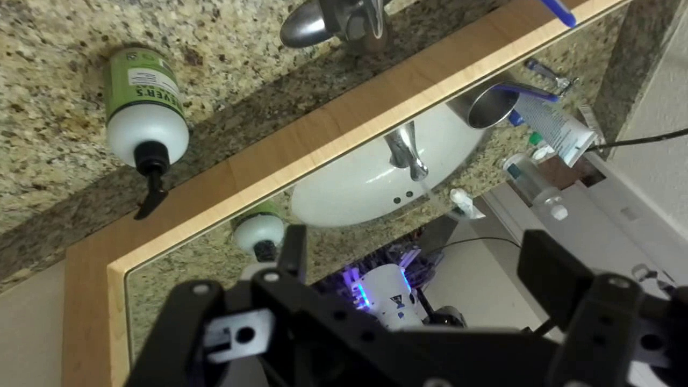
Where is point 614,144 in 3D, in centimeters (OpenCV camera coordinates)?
(56.9, -10.8, 83.2)

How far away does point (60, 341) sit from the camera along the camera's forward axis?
0.39 meters

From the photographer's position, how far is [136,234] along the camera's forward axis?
429 millimetres

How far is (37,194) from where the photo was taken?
0.48 meters

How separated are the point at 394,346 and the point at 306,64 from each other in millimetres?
452

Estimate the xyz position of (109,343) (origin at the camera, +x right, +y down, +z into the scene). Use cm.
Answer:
(-21.8, 13.8, 36.8)

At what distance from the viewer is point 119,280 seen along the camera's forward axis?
41.9 centimetres

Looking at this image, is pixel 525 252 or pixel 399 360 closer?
pixel 399 360

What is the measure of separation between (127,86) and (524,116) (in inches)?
24.80

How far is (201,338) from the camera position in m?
0.09

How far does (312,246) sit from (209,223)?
1.422ft

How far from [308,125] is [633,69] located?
2.001ft

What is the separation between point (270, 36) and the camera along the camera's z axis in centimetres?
44.2

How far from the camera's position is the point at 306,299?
9.9cm

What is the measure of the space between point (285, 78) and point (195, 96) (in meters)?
0.11

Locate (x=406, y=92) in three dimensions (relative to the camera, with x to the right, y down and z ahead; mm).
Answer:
(66, -109, 414)

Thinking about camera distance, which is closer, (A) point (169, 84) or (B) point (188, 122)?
(A) point (169, 84)

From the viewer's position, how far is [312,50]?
47.5cm

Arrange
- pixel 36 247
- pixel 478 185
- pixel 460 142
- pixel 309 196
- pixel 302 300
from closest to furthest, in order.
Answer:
pixel 302 300
pixel 36 247
pixel 309 196
pixel 460 142
pixel 478 185

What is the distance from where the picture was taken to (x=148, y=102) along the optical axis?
338mm

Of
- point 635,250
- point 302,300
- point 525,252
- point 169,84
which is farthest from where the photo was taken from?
point 635,250

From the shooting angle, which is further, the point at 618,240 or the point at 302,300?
the point at 618,240
